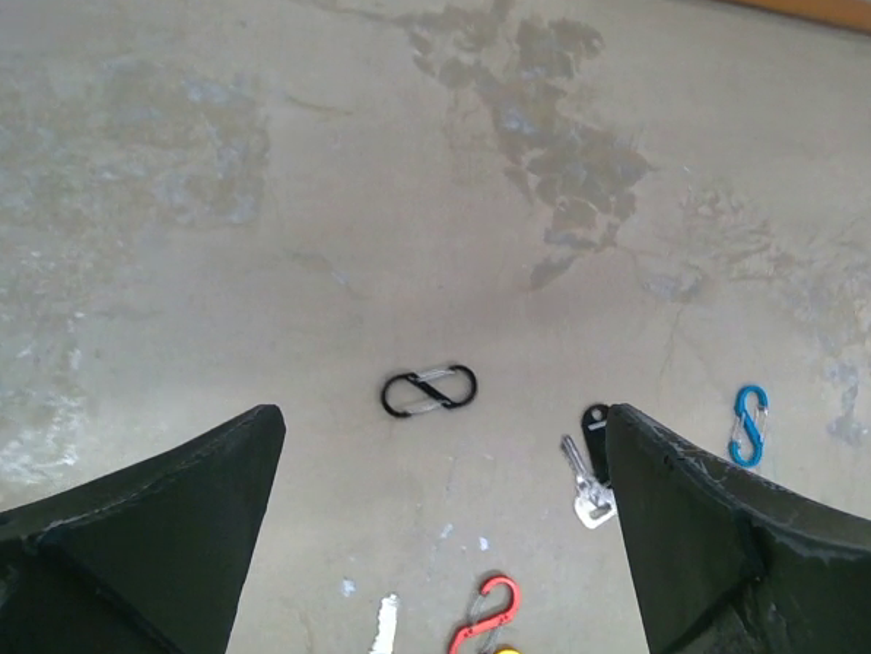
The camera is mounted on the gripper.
Determine whether the red clip at pixel (490, 624) or the black clip at pixel (419, 378) is closer to the gripper's fingertip.
the black clip
